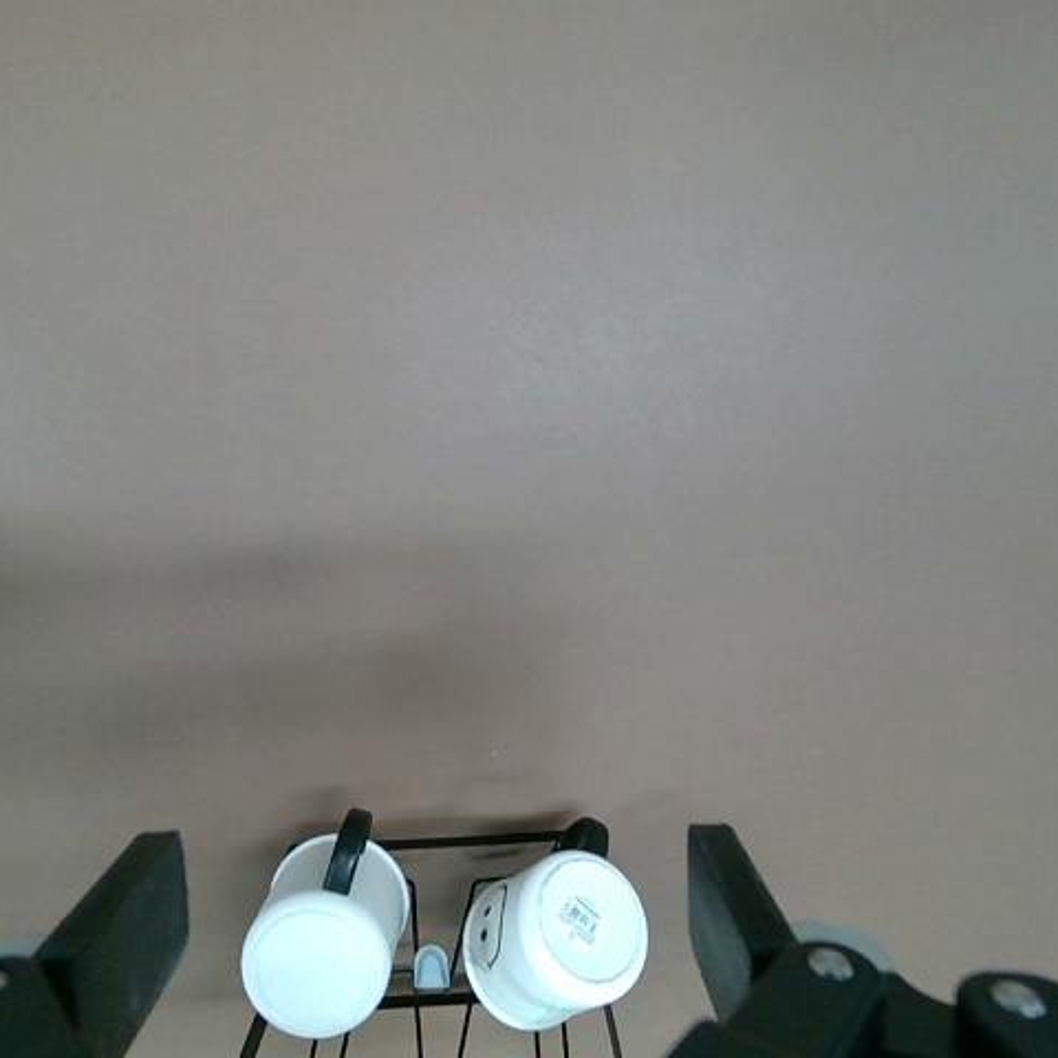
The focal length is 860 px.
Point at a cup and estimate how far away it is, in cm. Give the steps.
Position in the image: (329, 924)
Endpoints: (269, 896), (393, 954)
Size in pixels = sqrt((393 - 269)**2 + (954 - 896)**2) = 137 px
Actual size ~ 8.0 cm
Depth = focal length * actual size / size in pixels = 860 * 8.0 / 137 = 50.2 cm
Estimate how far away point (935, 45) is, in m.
0.568
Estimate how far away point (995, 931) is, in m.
0.656
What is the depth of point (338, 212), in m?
0.575
